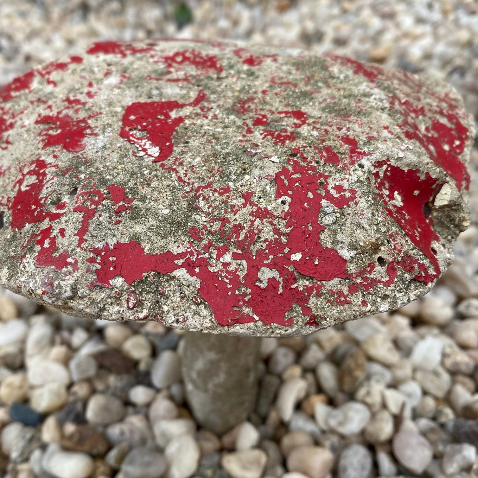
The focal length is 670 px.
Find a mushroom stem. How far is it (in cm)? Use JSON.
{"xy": [220, 378], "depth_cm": 44.0}
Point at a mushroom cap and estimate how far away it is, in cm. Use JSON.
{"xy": [213, 186], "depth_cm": 32.3}
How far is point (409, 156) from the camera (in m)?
0.330
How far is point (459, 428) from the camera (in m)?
0.466
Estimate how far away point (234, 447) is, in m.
0.475
